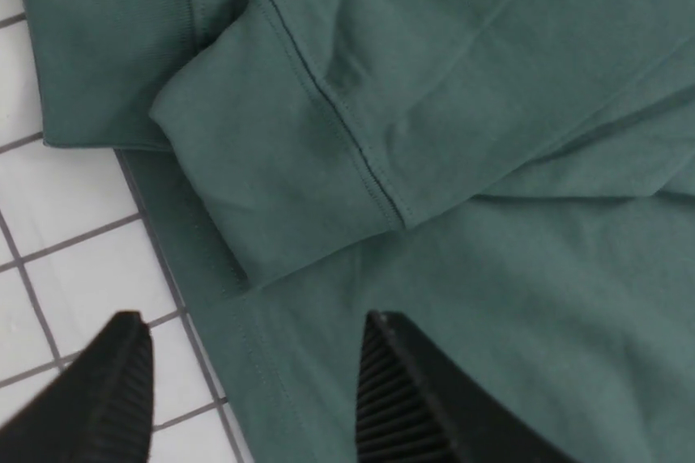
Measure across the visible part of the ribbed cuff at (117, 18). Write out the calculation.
Actual size ≈ 5.5 cm
Endpoints: (31, 36), (188, 4)
Size in pixels = √((188 − 31)² + (36 − 4)²) = 160 px
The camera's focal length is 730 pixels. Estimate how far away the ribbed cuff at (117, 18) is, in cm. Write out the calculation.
Depth = focal length × actual size / size in pixels = 730 × 5.5 / 160 = 25.1 cm
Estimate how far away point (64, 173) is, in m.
0.262
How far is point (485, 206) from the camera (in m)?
0.276
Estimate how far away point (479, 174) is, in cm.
27.3
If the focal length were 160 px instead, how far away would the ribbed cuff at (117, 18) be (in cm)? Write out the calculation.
Depth = focal length × actual size / size in pixels = 160 × 5.5 / 160 = 5.5 cm
